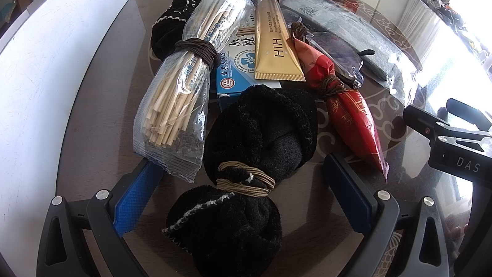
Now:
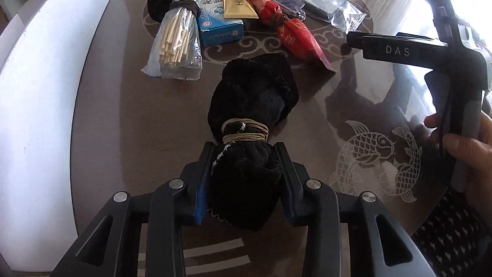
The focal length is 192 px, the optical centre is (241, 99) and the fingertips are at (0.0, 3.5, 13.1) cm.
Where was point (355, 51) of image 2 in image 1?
[409, 131]
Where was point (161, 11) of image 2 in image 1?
[168, 47]
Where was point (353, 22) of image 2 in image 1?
[410, 86]
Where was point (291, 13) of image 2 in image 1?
[347, 78]
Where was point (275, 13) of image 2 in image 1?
[328, 77]
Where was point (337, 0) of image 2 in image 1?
[392, 50]
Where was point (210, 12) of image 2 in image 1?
[234, 62]
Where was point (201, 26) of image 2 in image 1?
[219, 85]
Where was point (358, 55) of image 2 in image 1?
[411, 137]
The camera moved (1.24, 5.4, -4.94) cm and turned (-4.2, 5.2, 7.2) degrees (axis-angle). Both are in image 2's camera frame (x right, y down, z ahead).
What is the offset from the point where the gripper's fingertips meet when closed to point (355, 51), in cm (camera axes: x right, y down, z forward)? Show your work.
Same point in image 1: (409, 131)
Lens distortion: too large to triangulate
Estimated depth: about 18.5 cm
Right of the camera: about 12.9 cm
Down from the camera: about -5.5 cm
Offset = (right, down, depth) - fingertips = (12.9, -5.5, 18.5) - (0.0, 3.5, 13.1) = (12.9, -9.0, 5.4) cm
Between the fingers? no
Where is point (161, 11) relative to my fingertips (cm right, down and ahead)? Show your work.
Same point in image 1: (168, 47)
Lens distortion: too large to triangulate
Estimated depth: about 17.8 cm
Right of the camera: about -8.7 cm
Down from the camera: about -9.5 cm
Offset = (right, down, depth) - fingertips = (-8.7, -9.5, 17.8) - (0.0, 3.5, 13.1) = (-8.7, -13.0, 4.7) cm
Between the fingers? no
